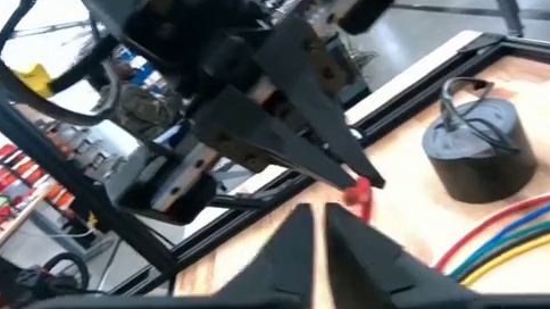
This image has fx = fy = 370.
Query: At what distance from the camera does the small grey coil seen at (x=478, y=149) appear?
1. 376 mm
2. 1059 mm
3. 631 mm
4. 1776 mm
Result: 1
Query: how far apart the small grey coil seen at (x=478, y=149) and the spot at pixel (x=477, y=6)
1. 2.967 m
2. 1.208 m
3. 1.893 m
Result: 1
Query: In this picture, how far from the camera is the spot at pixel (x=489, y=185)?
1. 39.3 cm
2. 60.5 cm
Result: 1
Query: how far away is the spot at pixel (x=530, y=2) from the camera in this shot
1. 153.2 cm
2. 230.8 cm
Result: 2
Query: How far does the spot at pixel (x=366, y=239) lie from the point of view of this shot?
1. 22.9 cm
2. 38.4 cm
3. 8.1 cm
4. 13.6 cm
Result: 3
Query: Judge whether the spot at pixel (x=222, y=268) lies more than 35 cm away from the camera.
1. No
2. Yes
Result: 2
